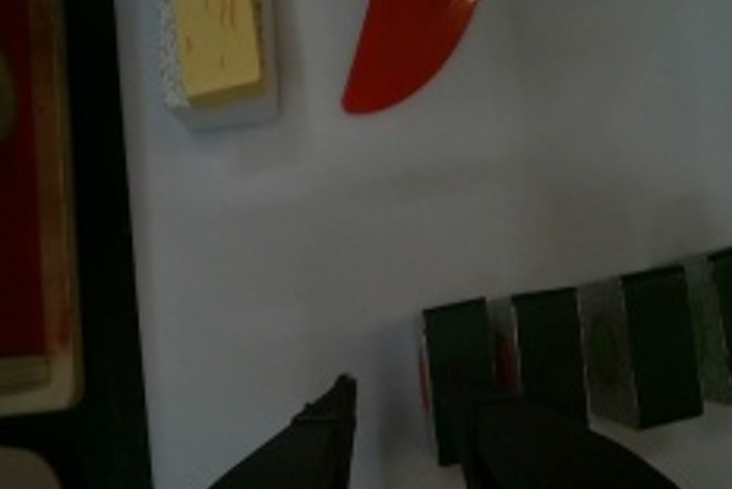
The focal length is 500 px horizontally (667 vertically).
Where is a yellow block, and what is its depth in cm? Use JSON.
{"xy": [216, 4], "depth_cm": 17.7}
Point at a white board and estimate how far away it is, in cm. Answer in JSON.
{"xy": [522, 162], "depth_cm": 20.8}
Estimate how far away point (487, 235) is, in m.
0.21
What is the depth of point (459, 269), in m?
0.21
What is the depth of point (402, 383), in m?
0.21
